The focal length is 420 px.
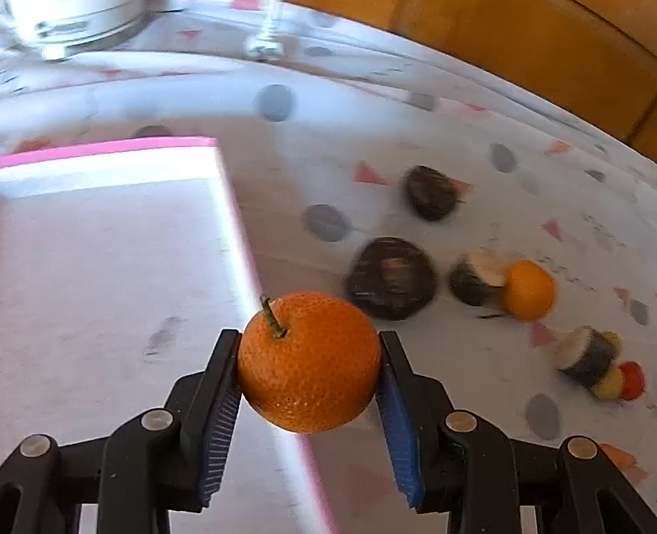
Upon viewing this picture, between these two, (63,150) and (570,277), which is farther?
(570,277)

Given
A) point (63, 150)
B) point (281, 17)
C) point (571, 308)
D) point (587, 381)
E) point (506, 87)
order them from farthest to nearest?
1. point (506, 87)
2. point (281, 17)
3. point (571, 308)
4. point (587, 381)
5. point (63, 150)

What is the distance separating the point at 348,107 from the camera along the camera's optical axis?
12.54 inches

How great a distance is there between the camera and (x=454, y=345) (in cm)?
23.1

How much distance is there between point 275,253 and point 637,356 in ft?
1.002

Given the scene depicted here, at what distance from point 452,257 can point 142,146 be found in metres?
0.211

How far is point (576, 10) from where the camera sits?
1.175 feet

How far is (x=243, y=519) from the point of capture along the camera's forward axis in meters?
0.146

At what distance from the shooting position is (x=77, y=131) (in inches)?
9.70

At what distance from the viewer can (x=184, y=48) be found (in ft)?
1.115

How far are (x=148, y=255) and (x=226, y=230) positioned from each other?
45mm

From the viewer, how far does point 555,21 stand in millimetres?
376

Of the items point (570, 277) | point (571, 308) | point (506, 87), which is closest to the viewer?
point (571, 308)

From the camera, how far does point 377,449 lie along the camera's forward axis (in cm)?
18.2

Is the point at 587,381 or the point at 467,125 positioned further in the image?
the point at 467,125

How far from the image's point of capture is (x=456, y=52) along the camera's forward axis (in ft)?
1.418

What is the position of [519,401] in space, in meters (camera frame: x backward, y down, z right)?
(-0.220, 0.081, 0.114)

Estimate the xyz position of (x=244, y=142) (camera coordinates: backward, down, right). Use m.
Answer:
(-0.279, -0.087, -0.059)

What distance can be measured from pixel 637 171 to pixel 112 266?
2.116 ft

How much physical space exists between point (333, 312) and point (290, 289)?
116mm

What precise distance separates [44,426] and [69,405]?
1.6 centimetres

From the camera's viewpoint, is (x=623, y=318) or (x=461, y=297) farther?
(x=623, y=318)

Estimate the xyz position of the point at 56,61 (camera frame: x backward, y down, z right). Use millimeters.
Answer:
(-290, -187, -253)
